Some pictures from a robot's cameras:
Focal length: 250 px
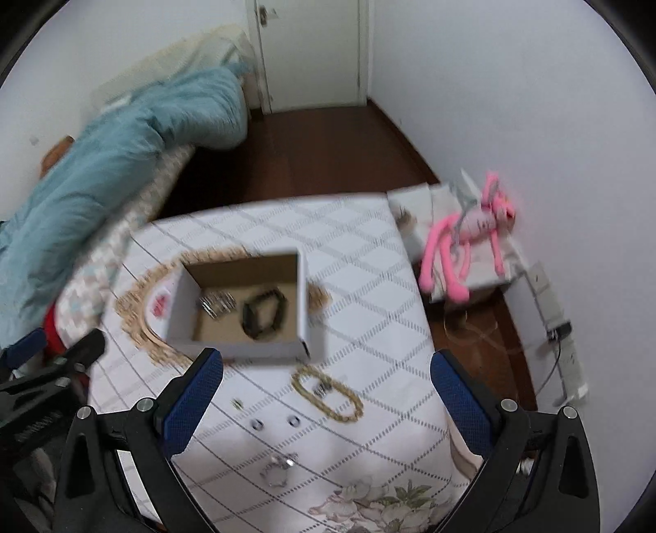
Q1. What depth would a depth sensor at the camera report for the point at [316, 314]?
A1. ~34.5 centimeters

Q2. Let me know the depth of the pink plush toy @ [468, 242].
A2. ~71.4 centimeters

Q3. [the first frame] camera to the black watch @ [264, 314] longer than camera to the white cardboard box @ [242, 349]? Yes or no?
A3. yes

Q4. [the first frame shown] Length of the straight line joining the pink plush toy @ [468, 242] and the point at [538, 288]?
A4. ~27.7 centimeters

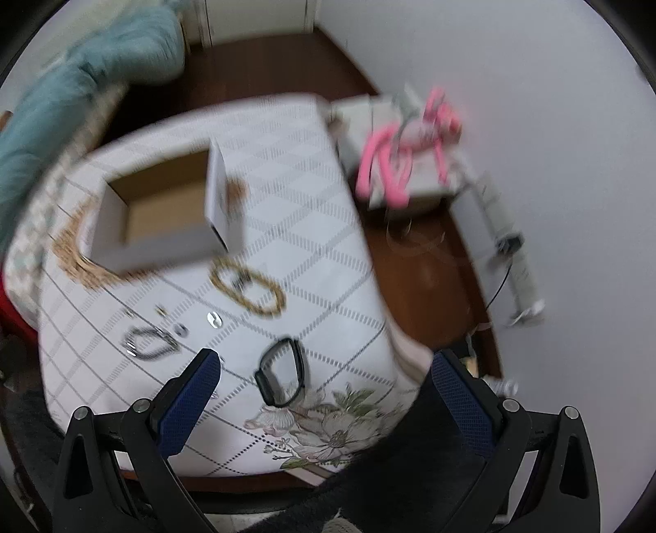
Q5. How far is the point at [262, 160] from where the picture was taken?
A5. ~33.2 centimeters

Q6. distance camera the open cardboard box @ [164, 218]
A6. ~28.9 centimeters

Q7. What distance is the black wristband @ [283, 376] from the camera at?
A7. ~25.6 centimeters

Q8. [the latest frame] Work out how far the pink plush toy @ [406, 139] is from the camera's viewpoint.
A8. ~64.9 centimeters

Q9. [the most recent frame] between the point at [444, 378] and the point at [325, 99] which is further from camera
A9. the point at [325, 99]

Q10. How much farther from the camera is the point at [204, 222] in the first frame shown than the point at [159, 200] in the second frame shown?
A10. 16.1 centimeters

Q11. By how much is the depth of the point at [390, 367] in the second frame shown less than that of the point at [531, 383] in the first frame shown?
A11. 28.6 centimeters

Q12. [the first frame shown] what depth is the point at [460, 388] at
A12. ~7.6 centimeters

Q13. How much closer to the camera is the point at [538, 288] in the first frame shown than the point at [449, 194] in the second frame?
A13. 15.2 centimeters

